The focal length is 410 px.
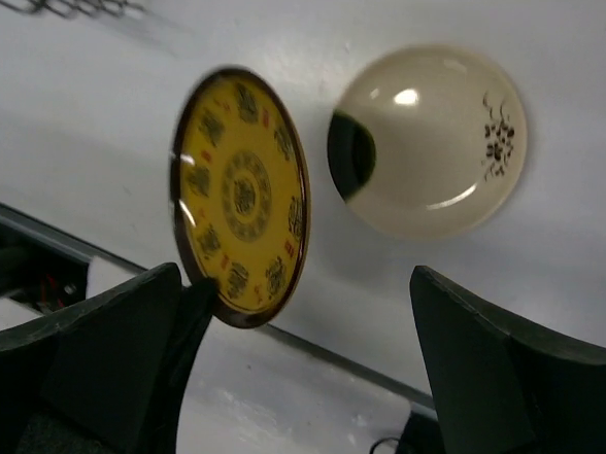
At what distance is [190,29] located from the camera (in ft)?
1.26

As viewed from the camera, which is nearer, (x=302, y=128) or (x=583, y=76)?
(x=583, y=76)

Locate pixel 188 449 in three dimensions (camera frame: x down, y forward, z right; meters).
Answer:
(0.287, 0.522, -0.148)

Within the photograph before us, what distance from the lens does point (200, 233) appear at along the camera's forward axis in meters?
0.28

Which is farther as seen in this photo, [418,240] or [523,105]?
[418,240]

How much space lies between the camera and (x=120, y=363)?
10.4 cm

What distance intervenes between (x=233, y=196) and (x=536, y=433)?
0.706 feet

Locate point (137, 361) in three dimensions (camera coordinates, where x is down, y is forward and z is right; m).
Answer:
(0.038, 0.114, -0.046)

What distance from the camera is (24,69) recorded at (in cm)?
47.9

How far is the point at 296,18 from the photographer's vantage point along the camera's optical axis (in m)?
0.34

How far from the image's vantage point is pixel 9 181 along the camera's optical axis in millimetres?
535

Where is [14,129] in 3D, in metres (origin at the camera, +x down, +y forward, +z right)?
(-0.124, 0.508, -0.363)

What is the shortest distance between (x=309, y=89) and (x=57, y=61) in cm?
31.1

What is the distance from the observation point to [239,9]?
14.22 inches

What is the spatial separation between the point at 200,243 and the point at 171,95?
205 millimetres

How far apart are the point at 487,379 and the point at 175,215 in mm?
242

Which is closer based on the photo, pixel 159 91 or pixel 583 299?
pixel 583 299

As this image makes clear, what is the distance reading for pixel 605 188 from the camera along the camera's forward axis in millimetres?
287

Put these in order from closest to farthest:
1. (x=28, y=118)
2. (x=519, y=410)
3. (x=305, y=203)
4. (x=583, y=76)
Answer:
(x=519, y=410)
(x=305, y=203)
(x=583, y=76)
(x=28, y=118)

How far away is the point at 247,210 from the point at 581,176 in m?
0.24

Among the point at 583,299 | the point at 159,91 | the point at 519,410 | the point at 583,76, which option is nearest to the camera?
the point at 519,410

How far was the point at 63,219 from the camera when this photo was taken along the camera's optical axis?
51.2cm

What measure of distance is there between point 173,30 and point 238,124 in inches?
8.59
